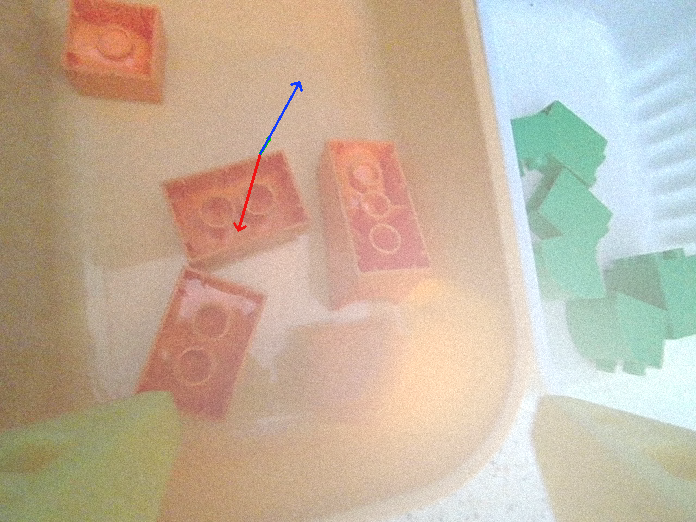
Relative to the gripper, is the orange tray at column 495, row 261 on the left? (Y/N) N
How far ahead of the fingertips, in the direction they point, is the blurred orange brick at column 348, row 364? 2.7 in
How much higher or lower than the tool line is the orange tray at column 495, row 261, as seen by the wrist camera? up by 0.2 in
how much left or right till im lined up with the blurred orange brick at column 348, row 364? left by 0.1 in
